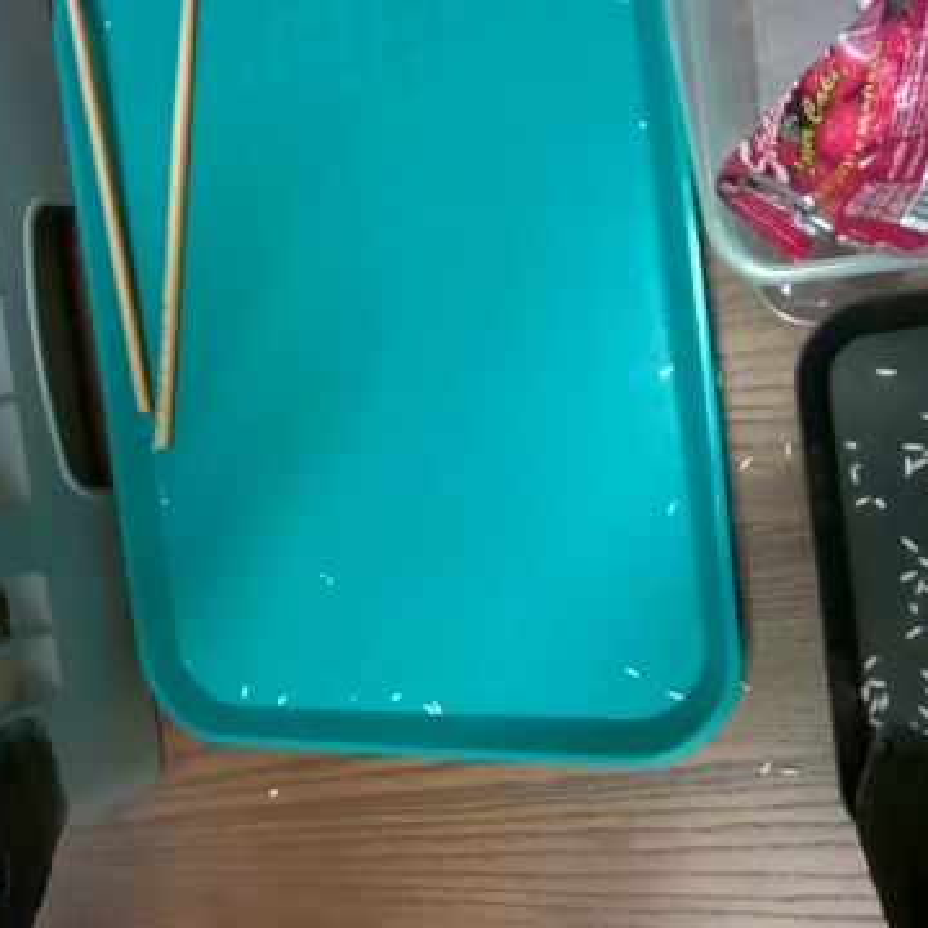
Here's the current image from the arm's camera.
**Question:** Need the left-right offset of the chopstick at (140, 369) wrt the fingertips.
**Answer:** left by 0.165 meters

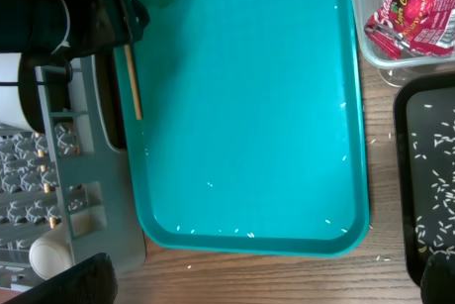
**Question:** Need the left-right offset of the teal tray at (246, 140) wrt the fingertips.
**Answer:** left by 0.025 meters

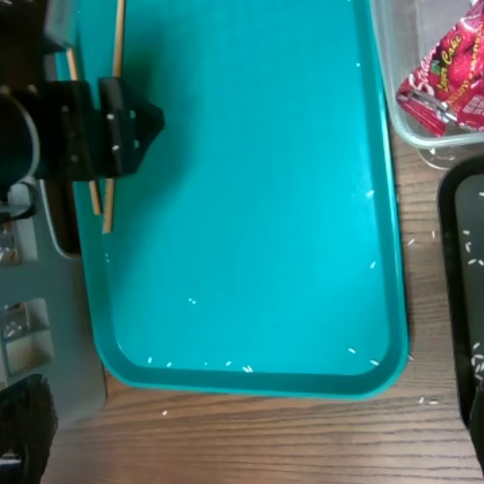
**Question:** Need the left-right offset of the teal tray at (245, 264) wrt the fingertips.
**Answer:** left by 0.015 meters

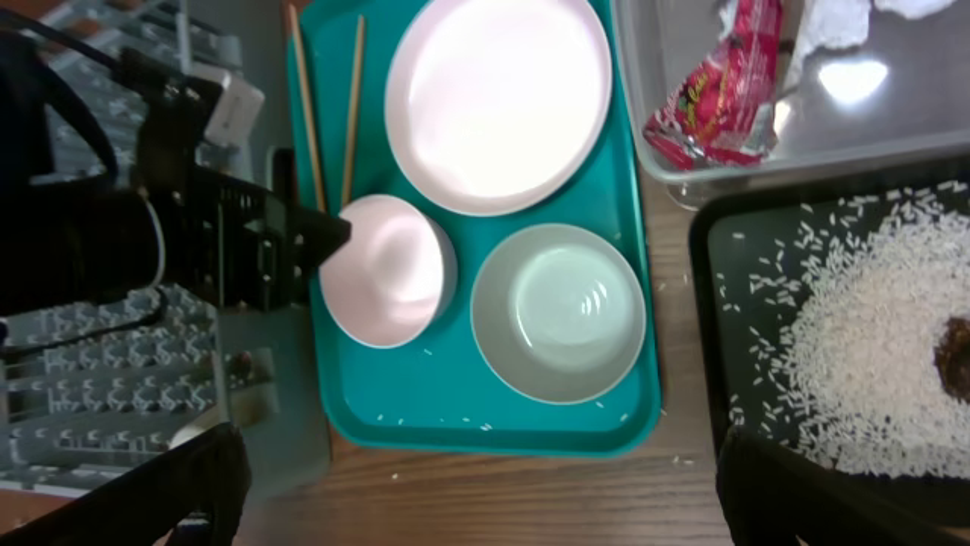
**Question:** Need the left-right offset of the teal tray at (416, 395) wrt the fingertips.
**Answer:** left by 0.058 meters

